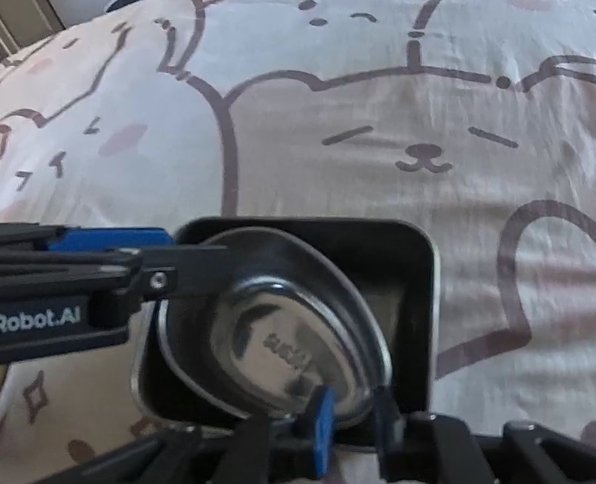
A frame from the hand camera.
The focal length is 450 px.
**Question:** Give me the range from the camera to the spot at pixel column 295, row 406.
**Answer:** 0.184 m

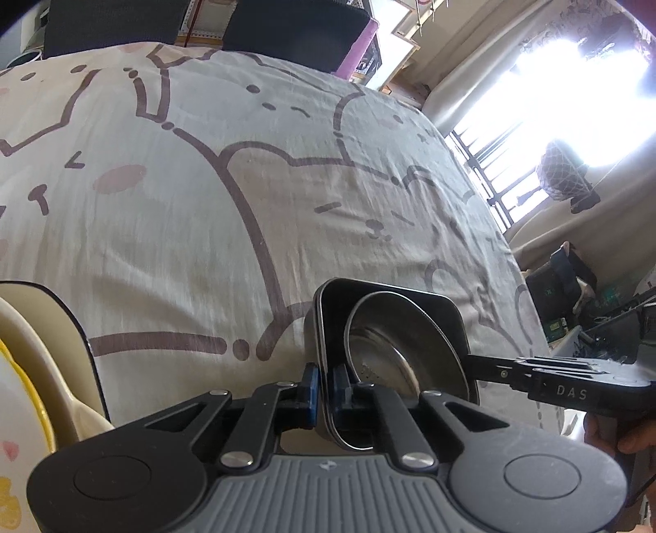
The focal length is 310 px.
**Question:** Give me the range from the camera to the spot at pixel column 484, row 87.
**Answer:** 1.896 m

